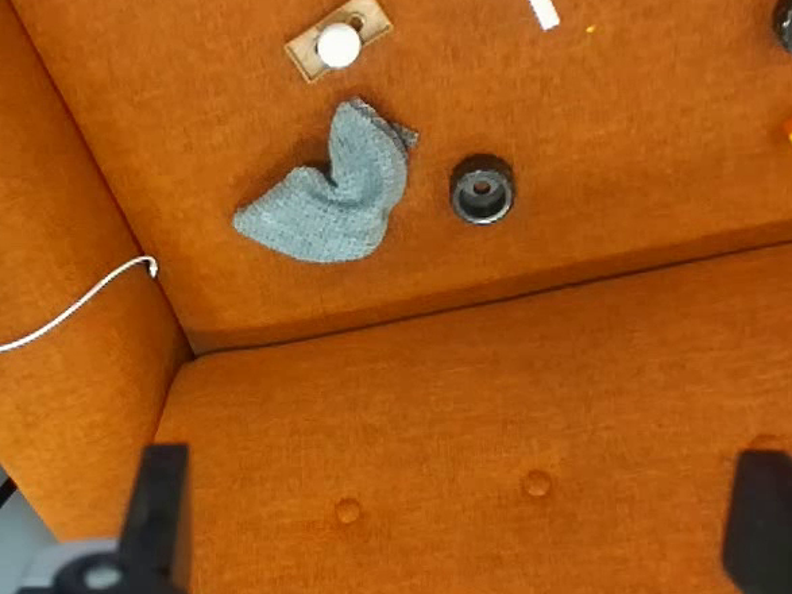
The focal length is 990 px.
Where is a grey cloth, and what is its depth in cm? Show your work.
Position in the image: (319, 219)
Endpoints: (283, 253), (405, 128)
Size in pixels = sqrt((405 - 283)**2 + (253 - 128)**2) = 175 px
Real size ~ 16.6 cm
Distance from the camera = focal length * real size / size in pixels = 990 * 16.6 / 175 = 93.9 cm
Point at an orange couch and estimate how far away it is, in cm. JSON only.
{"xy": [463, 408], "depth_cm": 92.8}
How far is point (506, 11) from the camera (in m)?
0.86
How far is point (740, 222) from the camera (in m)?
0.93
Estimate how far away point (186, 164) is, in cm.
100.7
